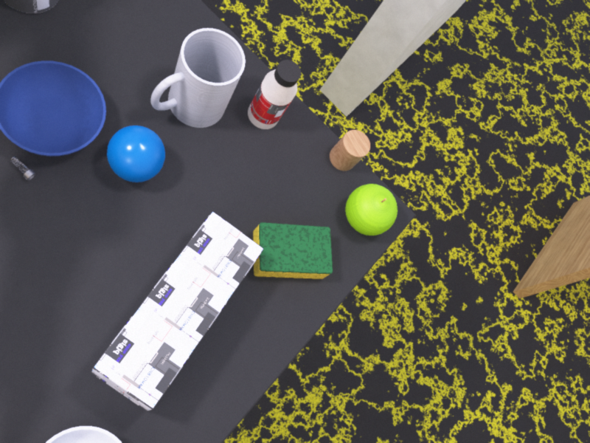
Checking: how far is the box at (x=177, y=313) from the sponge at (x=293, y=251)? (in centimetres) Tell me briefly.

approx 17.1 centimeters

In this picture, how far from the camera is the sponge at (x=293, y=251)? (in centimetres) Tell me briefly.

About 75.5 centimeters from the camera.

Now find how far the bolt at (x=23, y=168) is from the ball at (x=136, y=153). (in centimetres) Tell me briefly.

Approximately 13.2 centimeters.

Would the bolt at (x=23, y=168) be more than 200 centimeters from the camera in this shot?

no

Compute the depth of the box at (x=177, y=313) in camera coordinates. (in centimetres) Tell me briefly.

Around 65.2 centimeters.

Please tell me the depth of the ball at (x=136, y=153) as seen from the camera. (in centimetres) Answer in a sentence.

It's roughly 69.6 centimeters from the lens.

What distance is the spot at (x=336, y=139) from the camera at? (in centimetres) Tell me briefly.

Maybe 86.5 centimeters.

